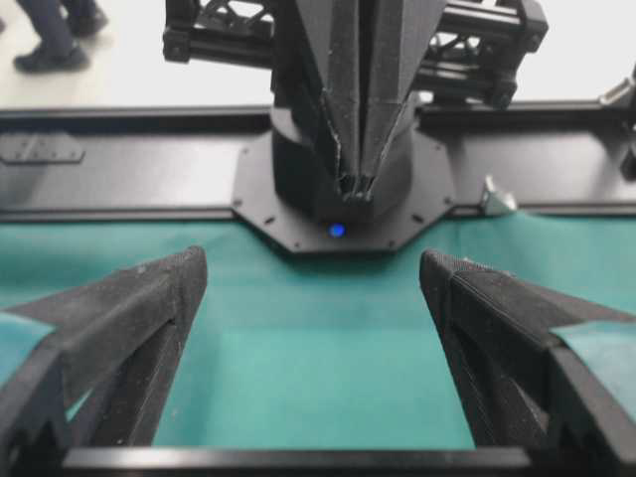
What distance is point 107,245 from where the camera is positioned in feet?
1.804

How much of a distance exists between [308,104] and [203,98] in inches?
22.91

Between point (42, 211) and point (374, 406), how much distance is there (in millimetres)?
359

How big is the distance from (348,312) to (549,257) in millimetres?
175

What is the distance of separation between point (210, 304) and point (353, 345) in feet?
0.391

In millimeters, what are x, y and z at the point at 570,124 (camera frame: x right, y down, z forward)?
(280, -117, 670)

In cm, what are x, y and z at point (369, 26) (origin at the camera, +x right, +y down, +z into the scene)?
(2.0, -6.9, 20.8)

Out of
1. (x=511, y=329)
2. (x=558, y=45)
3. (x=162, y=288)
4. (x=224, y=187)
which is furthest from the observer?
(x=558, y=45)

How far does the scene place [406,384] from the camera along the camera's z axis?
43.8cm

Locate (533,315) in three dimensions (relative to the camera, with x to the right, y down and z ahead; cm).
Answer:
(3.5, 1.3, 9.9)

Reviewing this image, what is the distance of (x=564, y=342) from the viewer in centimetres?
8.7

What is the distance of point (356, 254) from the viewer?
0.522 m

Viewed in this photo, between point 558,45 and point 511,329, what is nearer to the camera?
point 511,329

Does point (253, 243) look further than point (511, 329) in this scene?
Yes

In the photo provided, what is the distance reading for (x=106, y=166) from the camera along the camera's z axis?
2.141 ft

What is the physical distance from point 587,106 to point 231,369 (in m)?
0.474

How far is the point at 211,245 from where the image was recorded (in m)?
0.547

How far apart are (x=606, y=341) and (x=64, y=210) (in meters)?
0.567

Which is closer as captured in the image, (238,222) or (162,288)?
(162,288)

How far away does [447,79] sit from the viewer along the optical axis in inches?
9.99

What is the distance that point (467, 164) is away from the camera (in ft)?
2.056

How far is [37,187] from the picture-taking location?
633 millimetres

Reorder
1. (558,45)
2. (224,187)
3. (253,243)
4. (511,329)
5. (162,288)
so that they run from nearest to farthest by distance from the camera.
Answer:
1. (511,329)
2. (162,288)
3. (253,243)
4. (224,187)
5. (558,45)
